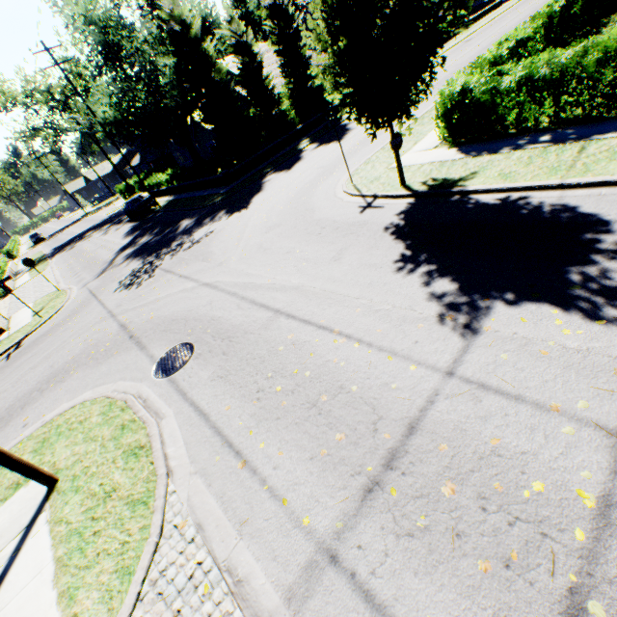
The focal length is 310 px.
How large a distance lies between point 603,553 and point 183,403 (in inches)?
244

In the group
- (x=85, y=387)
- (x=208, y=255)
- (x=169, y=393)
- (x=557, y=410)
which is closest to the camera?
(x=557, y=410)

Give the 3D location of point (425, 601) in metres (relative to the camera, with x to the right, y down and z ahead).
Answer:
(1.06, 2.65, 2.79)

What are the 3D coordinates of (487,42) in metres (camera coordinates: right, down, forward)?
(14.29, -21.23, 24.66)

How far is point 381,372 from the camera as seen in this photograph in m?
4.87

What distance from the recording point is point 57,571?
441 cm

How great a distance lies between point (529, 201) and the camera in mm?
6746

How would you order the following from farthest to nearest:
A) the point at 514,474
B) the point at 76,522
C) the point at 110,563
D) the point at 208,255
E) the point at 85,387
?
1. the point at 208,255
2. the point at 85,387
3. the point at 76,522
4. the point at 110,563
5. the point at 514,474

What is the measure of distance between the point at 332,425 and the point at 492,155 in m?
8.99

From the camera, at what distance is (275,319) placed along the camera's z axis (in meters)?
7.19

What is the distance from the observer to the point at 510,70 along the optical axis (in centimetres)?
900

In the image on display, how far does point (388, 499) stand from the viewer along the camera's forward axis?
351cm

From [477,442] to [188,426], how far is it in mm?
4695

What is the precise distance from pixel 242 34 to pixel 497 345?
2702 cm

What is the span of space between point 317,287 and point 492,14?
52805mm

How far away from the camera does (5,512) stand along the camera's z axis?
5.78 meters

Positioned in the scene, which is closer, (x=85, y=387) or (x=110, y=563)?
(x=110, y=563)

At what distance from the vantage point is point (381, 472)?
376 centimetres

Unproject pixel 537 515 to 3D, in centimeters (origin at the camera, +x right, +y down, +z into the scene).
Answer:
(217, 196, 293)

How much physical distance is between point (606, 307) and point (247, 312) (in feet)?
22.1

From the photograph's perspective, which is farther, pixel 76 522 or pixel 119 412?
pixel 119 412

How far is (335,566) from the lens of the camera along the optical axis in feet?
10.6

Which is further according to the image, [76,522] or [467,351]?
[76,522]
